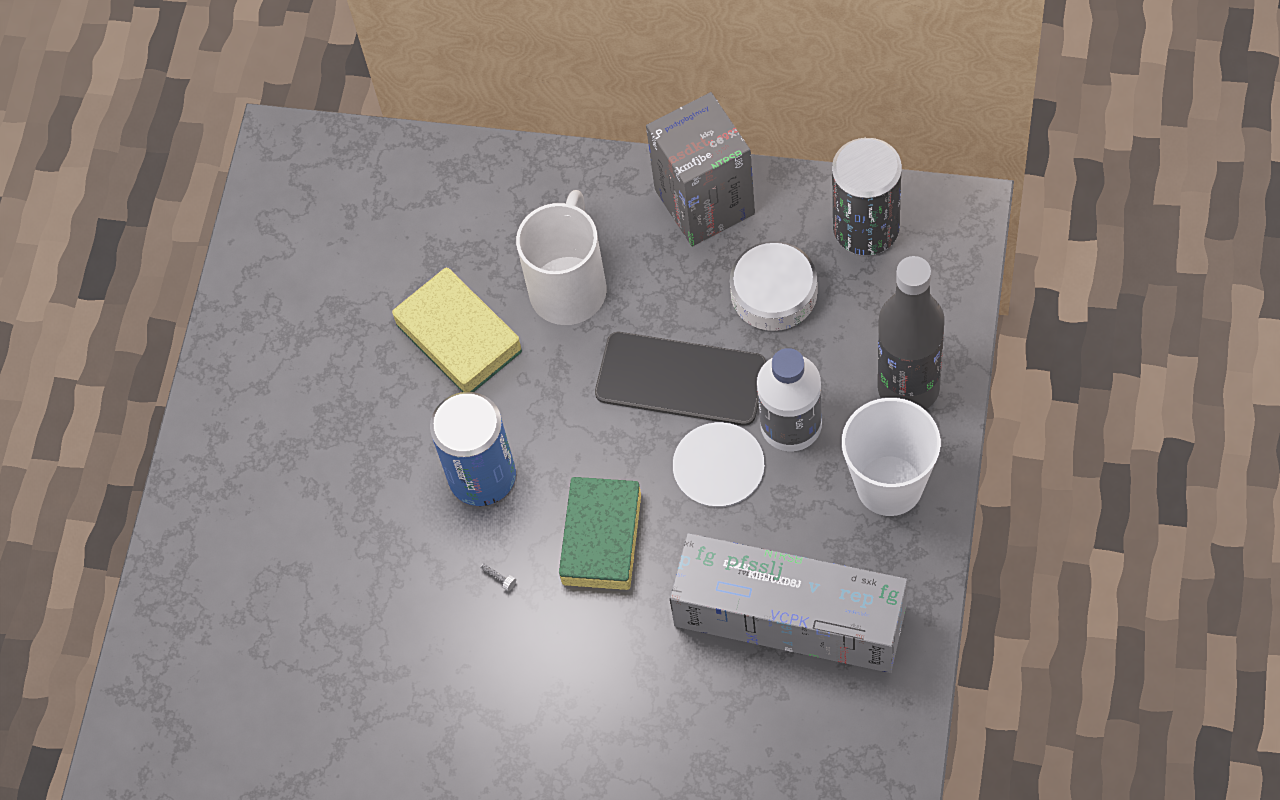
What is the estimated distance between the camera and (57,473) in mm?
3492

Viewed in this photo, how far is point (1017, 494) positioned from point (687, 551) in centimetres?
113.5

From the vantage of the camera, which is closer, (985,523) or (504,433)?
(504,433)

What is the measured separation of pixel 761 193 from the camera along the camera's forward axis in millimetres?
2571

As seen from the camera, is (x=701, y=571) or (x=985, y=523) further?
(x=985, y=523)

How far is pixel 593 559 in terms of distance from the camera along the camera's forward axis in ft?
7.813

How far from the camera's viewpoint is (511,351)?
2.494 metres

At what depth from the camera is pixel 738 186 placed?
98.27 inches

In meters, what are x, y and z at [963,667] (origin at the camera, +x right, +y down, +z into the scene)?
(0.414, 0.342, 3.274)

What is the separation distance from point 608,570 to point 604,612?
42 mm

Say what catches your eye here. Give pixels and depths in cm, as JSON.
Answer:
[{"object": "sponge", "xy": [457, 331], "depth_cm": 249.4}, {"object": "phone", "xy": [679, 378], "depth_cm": 247.8}]

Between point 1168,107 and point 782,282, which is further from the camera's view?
point 1168,107

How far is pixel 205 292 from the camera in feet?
8.429

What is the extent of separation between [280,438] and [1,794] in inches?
41.17

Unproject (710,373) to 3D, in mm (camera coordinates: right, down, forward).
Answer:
(68, -26, 2478)

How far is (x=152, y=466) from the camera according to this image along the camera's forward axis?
2489mm

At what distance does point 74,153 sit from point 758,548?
5.713 ft

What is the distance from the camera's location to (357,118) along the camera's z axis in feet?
8.680
